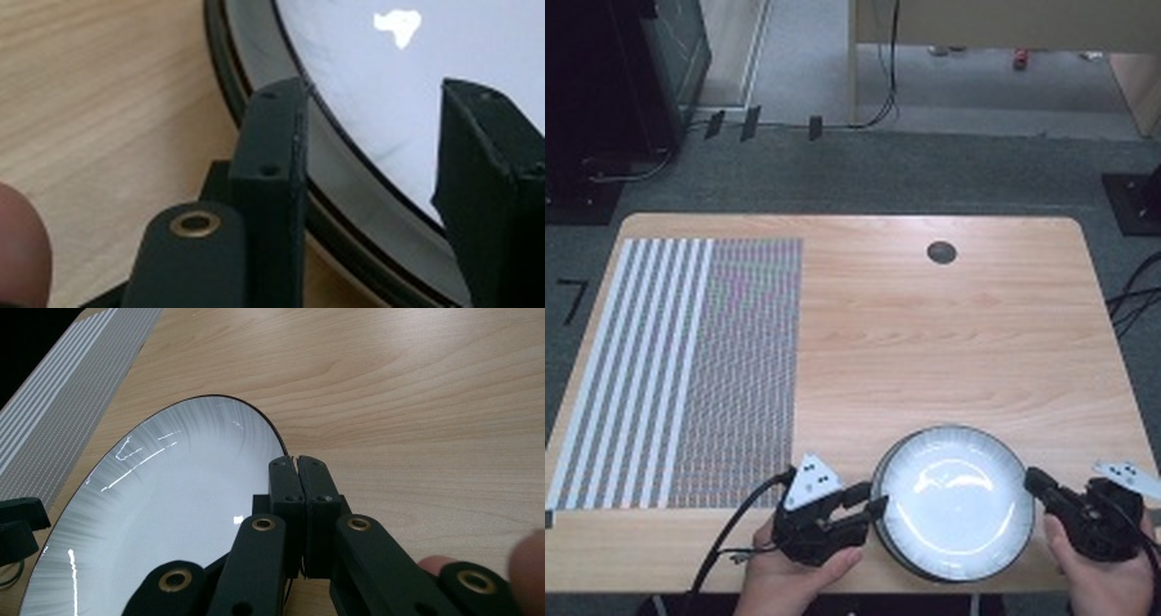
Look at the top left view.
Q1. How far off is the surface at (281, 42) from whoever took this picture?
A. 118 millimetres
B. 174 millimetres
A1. A.

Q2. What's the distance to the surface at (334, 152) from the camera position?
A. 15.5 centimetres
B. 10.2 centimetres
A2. B.

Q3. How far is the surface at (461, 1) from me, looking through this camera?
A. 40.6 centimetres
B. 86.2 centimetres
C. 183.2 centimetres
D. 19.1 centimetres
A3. D.

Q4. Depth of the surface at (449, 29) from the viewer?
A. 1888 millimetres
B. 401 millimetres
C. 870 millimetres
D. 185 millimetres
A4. D.

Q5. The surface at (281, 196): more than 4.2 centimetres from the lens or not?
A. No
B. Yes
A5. B.

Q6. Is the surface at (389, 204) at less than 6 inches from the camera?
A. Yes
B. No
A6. A.

